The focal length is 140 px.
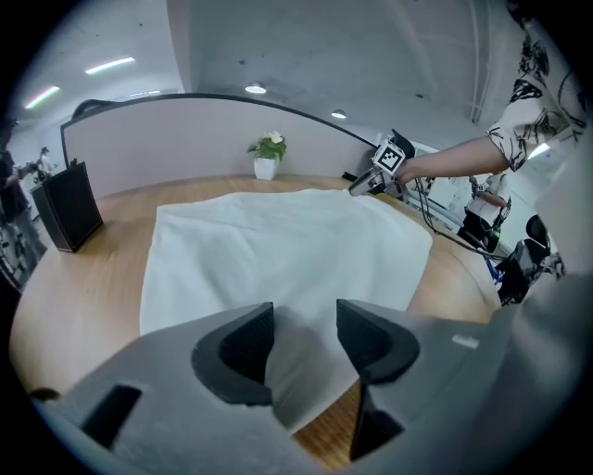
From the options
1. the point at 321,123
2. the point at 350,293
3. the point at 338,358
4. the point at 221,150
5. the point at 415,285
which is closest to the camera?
the point at 338,358

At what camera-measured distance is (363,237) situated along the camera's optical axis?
21.5cm

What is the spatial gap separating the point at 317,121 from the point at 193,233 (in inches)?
23.65

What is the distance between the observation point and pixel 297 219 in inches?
8.88

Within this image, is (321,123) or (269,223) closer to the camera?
(269,223)

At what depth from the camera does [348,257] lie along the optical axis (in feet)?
0.567

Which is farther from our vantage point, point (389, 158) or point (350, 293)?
point (389, 158)

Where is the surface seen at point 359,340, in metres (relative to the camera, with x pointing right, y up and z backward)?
(0.031, -0.058, -0.063)

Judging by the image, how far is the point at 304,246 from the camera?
174 millimetres

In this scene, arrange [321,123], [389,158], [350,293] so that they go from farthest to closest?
[321,123]
[389,158]
[350,293]

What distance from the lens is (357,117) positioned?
428.3 centimetres

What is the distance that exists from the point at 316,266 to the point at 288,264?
0.031 m

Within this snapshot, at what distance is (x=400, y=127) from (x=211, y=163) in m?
5.955

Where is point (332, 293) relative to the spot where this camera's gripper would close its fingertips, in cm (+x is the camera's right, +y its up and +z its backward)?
(2.1, -0.3, -1.5)

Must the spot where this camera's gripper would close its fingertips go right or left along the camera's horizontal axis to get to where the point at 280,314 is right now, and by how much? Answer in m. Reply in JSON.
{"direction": "left", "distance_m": 0.025}

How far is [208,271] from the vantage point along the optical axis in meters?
0.110

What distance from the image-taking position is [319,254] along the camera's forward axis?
0.167 metres

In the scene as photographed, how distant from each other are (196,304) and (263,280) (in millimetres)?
59

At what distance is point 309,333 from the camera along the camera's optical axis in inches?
3.62

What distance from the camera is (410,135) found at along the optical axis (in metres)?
3.415

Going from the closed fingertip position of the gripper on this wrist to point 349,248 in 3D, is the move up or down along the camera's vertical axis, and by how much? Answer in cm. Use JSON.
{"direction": "up", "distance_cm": 3.5}

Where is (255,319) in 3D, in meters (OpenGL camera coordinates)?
(-0.026, -0.047, -0.069)

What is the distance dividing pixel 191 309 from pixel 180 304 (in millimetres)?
11

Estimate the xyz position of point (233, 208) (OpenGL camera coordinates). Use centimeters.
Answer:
(-11.6, 4.5, -21.9)

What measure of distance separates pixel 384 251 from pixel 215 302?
22.3cm

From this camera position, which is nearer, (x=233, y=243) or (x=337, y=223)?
(x=233, y=243)

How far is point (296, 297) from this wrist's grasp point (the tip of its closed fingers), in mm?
14
